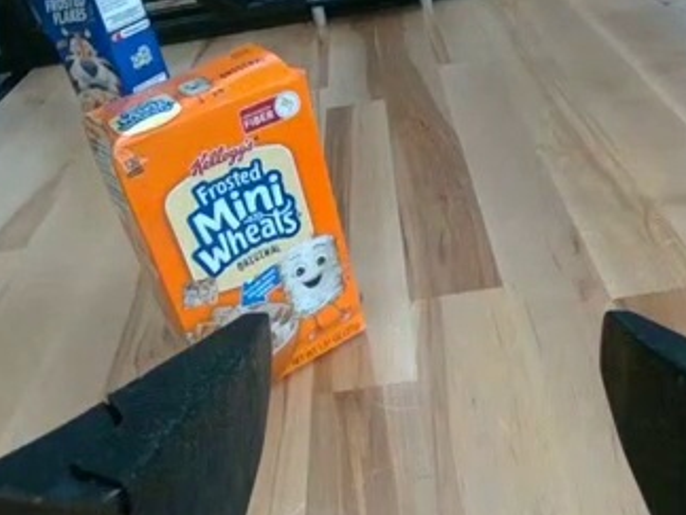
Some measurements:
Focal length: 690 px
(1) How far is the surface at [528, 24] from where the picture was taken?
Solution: 58.0 cm from the camera.
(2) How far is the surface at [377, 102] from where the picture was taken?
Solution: 50.5 cm from the camera.
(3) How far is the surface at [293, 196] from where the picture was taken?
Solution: 26.2 cm from the camera.
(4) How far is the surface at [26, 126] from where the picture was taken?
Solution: 59.4 cm from the camera.
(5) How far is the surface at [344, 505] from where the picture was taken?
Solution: 24.2 cm from the camera.
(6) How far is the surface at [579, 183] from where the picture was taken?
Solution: 37.2 cm from the camera.
